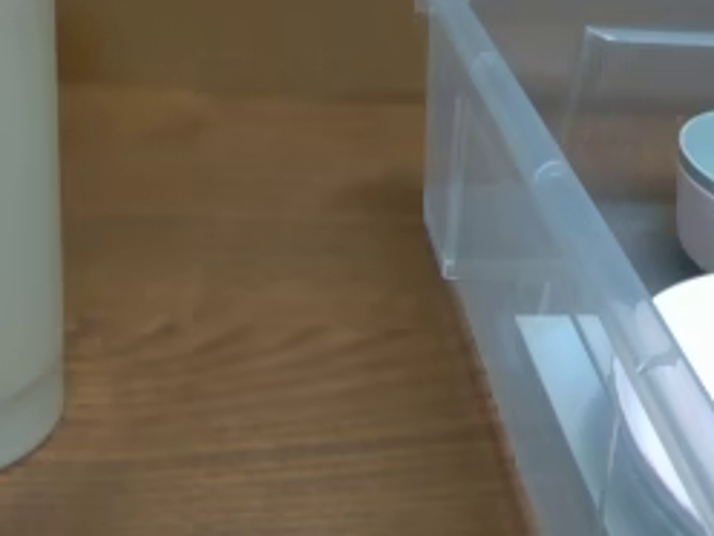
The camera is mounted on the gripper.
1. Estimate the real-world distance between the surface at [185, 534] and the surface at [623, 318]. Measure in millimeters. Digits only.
174
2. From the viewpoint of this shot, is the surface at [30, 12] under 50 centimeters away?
Yes
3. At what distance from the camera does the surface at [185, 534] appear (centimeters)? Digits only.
30.9
